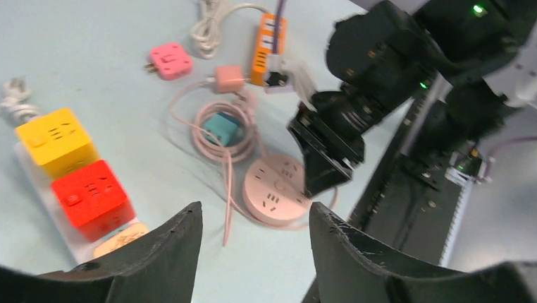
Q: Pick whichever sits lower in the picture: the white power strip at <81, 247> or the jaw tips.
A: In the picture, the white power strip at <81, 247> appears lower than the jaw tips.
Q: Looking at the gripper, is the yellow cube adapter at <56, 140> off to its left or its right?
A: Hmm, left.
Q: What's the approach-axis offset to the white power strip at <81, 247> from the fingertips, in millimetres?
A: Close to 74 mm.
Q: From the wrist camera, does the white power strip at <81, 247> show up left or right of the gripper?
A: Left, no doubt.
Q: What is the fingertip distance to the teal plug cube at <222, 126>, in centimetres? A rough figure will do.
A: 32 cm away.
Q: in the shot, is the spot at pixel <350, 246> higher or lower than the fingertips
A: In the shot, the spot at pixel <350, 246> appears lower than the fingertips.
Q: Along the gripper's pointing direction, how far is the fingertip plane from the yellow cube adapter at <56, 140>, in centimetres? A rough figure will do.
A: The yellow cube adapter at <56, 140> is 16 cm ahead.
